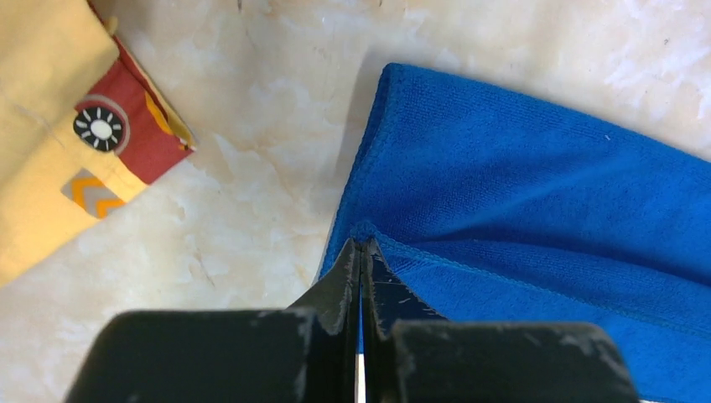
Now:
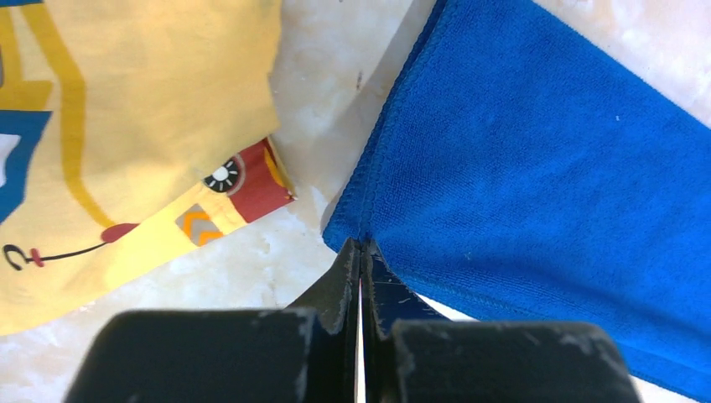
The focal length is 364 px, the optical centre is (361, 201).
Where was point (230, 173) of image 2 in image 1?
[113, 128]
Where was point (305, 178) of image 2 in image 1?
[205, 125]
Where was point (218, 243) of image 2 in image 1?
[125, 213]
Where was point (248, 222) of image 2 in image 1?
[148, 183]
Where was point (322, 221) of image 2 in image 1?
[238, 174]
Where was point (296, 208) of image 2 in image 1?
[203, 162]
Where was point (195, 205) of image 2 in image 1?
[82, 170]
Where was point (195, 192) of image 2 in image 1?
[75, 154]
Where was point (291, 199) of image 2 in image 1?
[188, 149]
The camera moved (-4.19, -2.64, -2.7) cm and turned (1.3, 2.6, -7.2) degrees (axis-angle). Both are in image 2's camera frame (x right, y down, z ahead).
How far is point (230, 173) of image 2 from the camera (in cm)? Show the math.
Same point in image 1: (113, 128)
Lens distortion: small
Without the rotation = (113, 128) rotated by (-1.3, -2.6, 7.2) degrees = (101, 102)
Shift in x = 101 - 230 = -129 px
Pixels from centre = 101 - 361 = -260 px
Depth = (focal length · move right - pixels from centre · move ahead) / shift = (364 · (-4.19) - (-260) · (-2.7)) / (-129) = (-1525.16 - 702) / (-129) = -2227.16 / (-129) = 17.3 cm
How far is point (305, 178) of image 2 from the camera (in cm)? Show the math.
Same point in image 1: (205, 125)
Lens distortion: small
Without the rotation = (205, 125) rotated by (-1.3, -2.6, 7.2) degrees = (196, 112)
Shift in x = 196 - 305 = -109 px
Pixels from centre = 196 - 361 = -165 px
Depth = (focal length · move right - pixels from centre · move ahead) / shift = (364 · (-4.19) - (-165) · (-2.7)) / (-109) = (-1525.16 - 445.5) / (-109) = -1970.66 / (-109) = 18.1 cm
